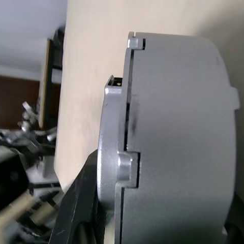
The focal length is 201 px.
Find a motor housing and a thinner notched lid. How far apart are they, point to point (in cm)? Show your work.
Motor housing: pixel (180, 132), depth ≈ 5.6 cm
Thinner notched lid: pixel (113, 132), depth ≈ 6.2 cm
Offset in the image plane ≈ 1.9 cm
Depth offset = 6.2 - 5.6 = 0.6 cm
Total distance = √(offset in the image plane² + depth offset²) = √(1.9² + 0.6²) = 2.0 cm
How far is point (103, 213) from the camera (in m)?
0.068
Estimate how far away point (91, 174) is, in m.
0.073
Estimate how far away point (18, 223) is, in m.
0.161
